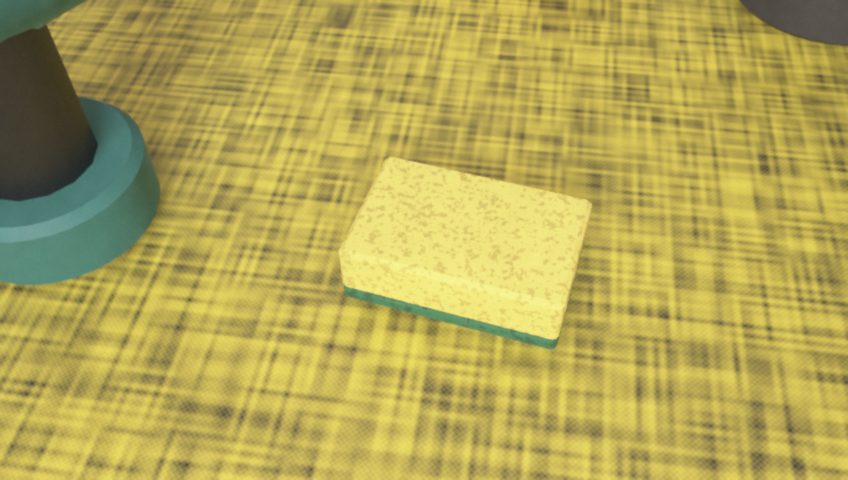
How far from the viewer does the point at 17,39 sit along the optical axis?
0.285 meters

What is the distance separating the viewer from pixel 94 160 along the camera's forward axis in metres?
0.341

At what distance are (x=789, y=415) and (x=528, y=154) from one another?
161 millimetres

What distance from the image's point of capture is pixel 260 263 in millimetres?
349

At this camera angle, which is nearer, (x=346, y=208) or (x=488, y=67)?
(x=346, y=208)

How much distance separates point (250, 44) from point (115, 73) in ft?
0.236

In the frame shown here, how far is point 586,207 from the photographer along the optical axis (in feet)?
1.077

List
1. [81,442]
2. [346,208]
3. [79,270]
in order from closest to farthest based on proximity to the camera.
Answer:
[81,442], [79,270], [346,208]

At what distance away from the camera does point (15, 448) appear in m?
0.296

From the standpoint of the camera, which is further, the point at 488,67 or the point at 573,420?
the point at 488,67

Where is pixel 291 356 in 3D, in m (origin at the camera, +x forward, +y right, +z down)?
(0.319, -0.051, 0.045)

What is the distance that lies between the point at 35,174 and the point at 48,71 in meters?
0.042

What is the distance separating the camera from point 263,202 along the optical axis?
0.372 m

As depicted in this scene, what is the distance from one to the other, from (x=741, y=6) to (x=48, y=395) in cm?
40.2

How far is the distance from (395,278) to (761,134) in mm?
201

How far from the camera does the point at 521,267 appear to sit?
309mm

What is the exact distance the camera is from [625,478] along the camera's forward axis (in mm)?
285

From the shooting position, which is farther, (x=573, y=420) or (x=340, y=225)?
(x=340, y=225)

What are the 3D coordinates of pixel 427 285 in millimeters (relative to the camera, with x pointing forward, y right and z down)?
(312, 1, 17)

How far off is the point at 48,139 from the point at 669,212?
0.257 meters

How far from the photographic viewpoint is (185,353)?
32.1 cm

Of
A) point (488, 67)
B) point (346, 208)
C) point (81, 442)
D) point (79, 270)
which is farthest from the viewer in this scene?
point (488, 67)

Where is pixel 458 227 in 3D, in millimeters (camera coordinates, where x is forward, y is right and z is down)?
(322, 13, -5)
